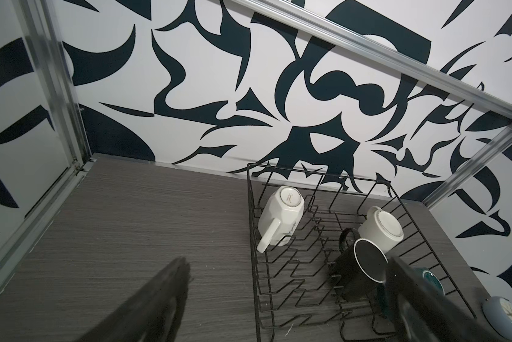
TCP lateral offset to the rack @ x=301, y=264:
4.2 centimeters to the right.
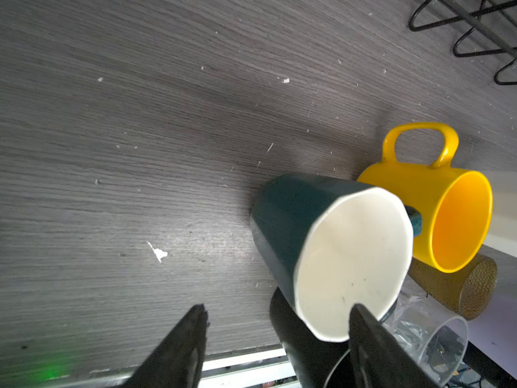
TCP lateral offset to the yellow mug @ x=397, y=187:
11.1 centimeters to the right.
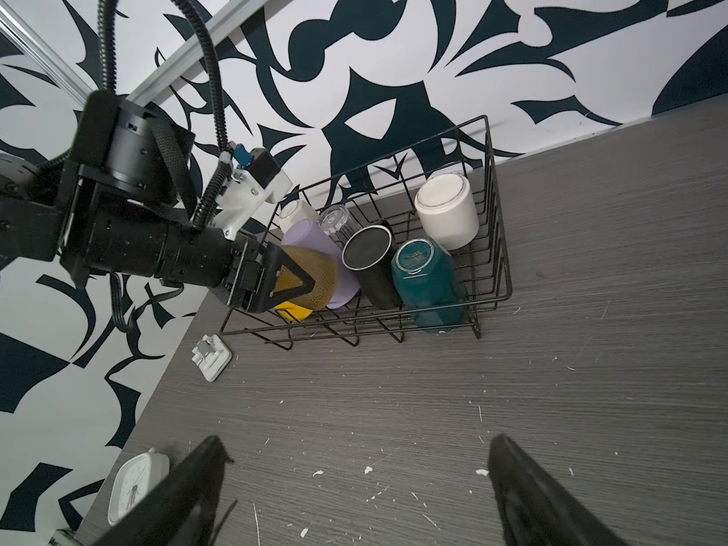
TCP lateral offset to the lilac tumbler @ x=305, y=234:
7.3 centimeters to the left.
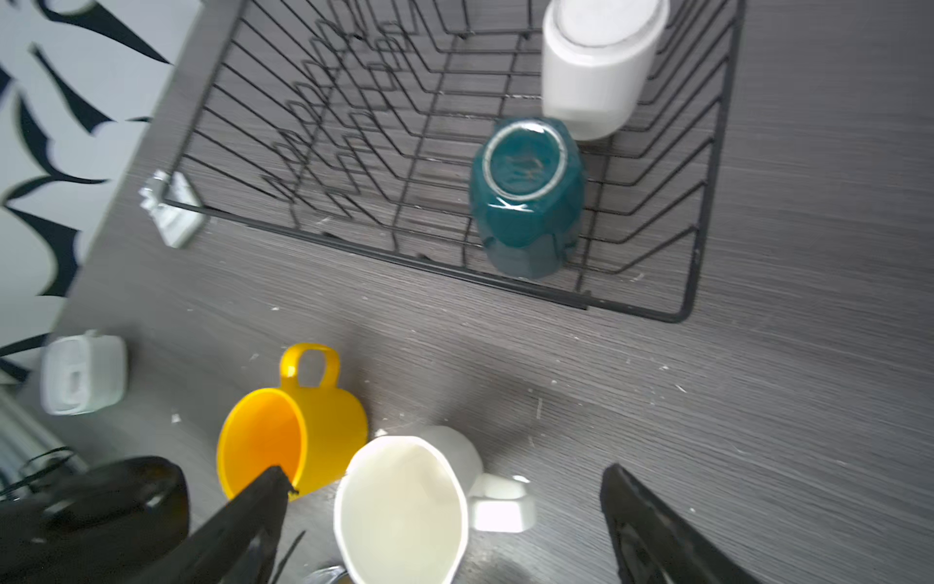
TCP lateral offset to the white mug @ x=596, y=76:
11.2 centimeters to the right.
